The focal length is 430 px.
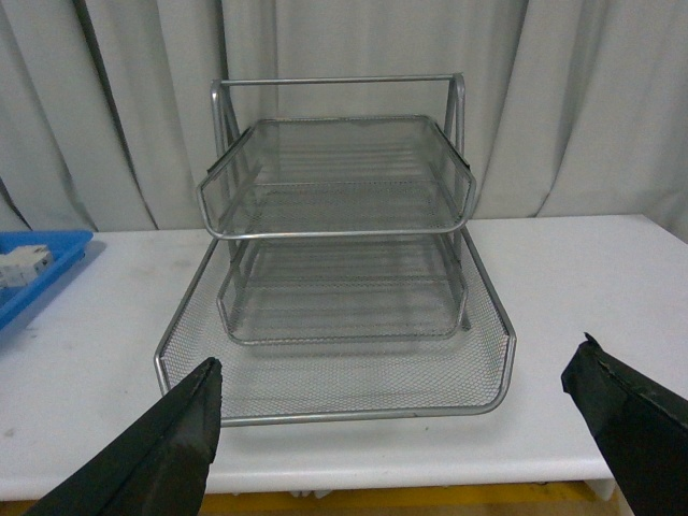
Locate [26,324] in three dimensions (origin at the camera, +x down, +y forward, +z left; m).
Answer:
(0.080, 0.554, 0.416)

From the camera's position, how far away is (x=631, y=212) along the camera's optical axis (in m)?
0.745

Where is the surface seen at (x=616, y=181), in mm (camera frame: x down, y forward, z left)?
(-137, 710, -454)

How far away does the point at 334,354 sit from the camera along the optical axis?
48.1cm

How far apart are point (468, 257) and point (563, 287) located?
24.2 centimetres

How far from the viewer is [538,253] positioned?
0.656m

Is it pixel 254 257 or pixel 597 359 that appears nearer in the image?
pixel 597 359

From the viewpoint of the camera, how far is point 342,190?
0.722 m

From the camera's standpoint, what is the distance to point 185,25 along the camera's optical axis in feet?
1.869

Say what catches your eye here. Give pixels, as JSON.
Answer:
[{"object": "rack", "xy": [344, 215]}]

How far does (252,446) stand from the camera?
0.383 metres

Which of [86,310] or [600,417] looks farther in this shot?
[86,310]

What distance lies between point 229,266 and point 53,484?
0.841ft

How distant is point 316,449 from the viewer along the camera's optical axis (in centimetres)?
37.7

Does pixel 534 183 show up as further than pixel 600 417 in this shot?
Yes

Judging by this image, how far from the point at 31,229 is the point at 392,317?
679mm

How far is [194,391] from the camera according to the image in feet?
0.276

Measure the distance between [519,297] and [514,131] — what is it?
270 millimetres
